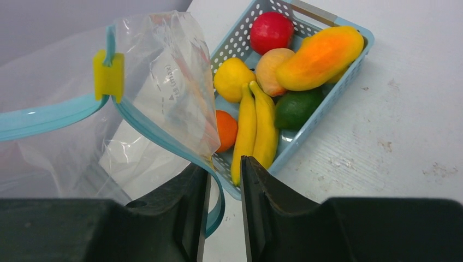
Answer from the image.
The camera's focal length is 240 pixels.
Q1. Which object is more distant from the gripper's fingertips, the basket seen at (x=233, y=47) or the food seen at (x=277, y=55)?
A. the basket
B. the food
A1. A

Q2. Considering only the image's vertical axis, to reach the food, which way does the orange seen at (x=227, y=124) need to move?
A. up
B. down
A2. A

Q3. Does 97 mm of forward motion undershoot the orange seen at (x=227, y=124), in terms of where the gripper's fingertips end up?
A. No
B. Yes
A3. B

